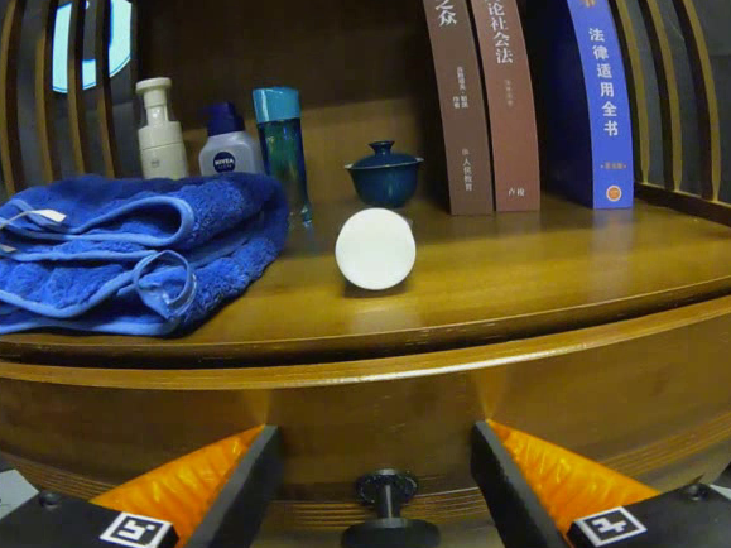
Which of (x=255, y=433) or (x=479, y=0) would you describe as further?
(x=479, y=0)

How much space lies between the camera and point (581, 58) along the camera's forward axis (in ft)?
0.84

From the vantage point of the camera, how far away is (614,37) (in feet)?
0.79

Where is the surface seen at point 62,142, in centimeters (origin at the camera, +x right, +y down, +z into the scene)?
(-27.4, -13.4, 27.9)

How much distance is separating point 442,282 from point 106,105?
40.2 centimetres

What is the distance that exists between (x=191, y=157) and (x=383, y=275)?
357 millimetres

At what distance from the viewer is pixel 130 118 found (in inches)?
15.22

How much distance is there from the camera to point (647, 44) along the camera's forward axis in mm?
255

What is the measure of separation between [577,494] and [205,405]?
0.12 metres

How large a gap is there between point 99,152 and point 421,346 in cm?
39.0

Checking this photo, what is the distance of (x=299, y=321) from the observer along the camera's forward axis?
17.2cm

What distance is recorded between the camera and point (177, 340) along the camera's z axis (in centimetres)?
16.0

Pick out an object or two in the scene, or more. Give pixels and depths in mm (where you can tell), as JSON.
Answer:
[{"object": "drawer knob", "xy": [388, 519]}, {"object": "folded blue towel", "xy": [125, 251], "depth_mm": 170}, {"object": "wooden cabinet", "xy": [365, 403], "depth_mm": 125}, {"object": "small lidded bowl", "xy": [385, 174], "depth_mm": 351}, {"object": "countertop", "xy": [567, 272], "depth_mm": 187}]

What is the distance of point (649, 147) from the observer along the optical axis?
0.30 meters

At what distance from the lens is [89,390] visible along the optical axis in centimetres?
12.6

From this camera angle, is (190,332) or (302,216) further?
(302,216)

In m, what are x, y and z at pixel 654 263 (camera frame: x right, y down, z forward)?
(0.150, -0.006, 0.178)

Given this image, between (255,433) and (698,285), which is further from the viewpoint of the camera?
(698,285)
